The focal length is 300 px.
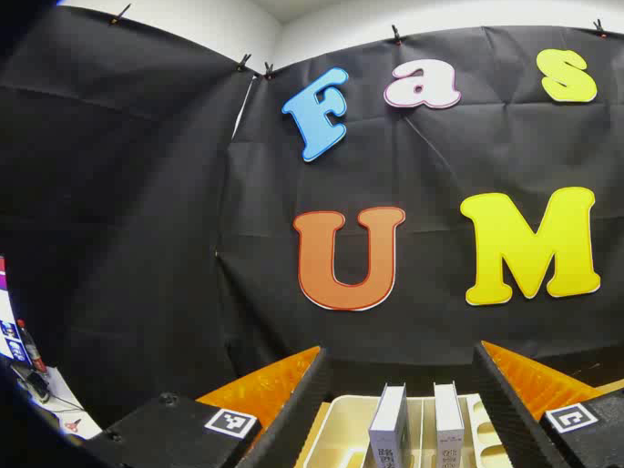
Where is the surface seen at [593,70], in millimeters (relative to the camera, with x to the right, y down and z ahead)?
(823, -619, 433)

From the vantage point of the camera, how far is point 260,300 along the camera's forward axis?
87.8cm

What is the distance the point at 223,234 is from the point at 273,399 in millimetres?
878

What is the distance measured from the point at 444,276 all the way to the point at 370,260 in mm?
200

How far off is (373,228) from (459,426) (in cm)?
58.3

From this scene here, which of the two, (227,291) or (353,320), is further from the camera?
(227,291)

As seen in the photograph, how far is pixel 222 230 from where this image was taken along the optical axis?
938 millimetres

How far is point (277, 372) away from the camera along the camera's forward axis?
0.424 feet

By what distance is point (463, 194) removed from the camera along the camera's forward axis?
0.643m

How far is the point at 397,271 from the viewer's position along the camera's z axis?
2.294 feet

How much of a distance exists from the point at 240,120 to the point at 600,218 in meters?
1.223

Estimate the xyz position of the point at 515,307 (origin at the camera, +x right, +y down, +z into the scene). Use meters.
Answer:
(0.464, 0.208, 0.538)

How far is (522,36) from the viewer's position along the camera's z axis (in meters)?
0.569

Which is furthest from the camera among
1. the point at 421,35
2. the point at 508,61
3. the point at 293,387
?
the point at 421,35

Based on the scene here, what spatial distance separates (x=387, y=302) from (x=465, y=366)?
27.8cm

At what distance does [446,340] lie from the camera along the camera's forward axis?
0.608m

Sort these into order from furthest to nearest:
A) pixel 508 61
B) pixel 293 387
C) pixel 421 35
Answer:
pixel 421 35 → pixel 508 61 → pixel 293 387

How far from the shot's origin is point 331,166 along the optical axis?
2.826 feet

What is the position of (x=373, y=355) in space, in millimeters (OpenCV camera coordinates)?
(141, 367, 695)

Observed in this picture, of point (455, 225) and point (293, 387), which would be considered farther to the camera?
point (455, 225)

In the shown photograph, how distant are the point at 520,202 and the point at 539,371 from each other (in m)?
0.648

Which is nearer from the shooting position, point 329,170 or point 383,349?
point 383,349

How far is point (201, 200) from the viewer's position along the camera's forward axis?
89.6 cm
